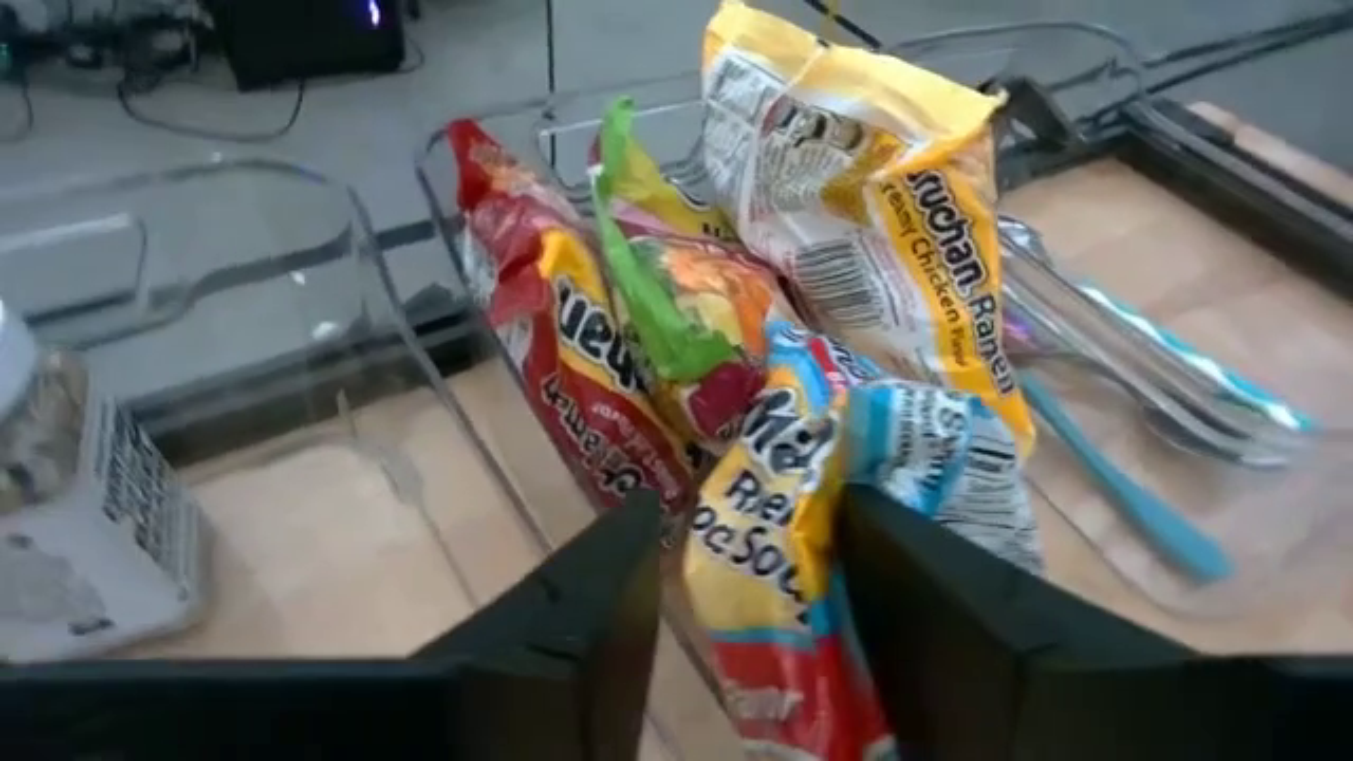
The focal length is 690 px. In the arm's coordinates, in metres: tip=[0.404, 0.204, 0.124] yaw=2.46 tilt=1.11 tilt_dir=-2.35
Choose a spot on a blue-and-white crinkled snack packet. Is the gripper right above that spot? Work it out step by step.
Blue-and-white crinkled snack packet: pixel (929, 457)
Going straight down, the gripper lands at: (745, 507)
Error right in the picture ≈ 0.025 m
Error up in the picture ≈ 0.001 m
Picture right, in the arm's axes = (cos(yaw), sin(yaw)) = (cos(2.46), sin(2.46)) = (-0.777, 0.630)
Picture up, in the arm's axes = (-sin(yaw), cos(yaw)) = (-0.630, -0.777)
Move = error right · picture right + error up · picture up = 0.025 · (-0.777, 0.630) + 0.001 · (-0.630, -0.777) = (-0.020, 0.015) m
Goal = tip + move = (0.404, 0.204) + (-0.020, 0.015) = (0.384, 0.219) m
Length of the move = √((-0.020)² + 0.015²) = 0.025 m
Lined up (within 0.02 m)? 0.025 ≥ 0.02, so no
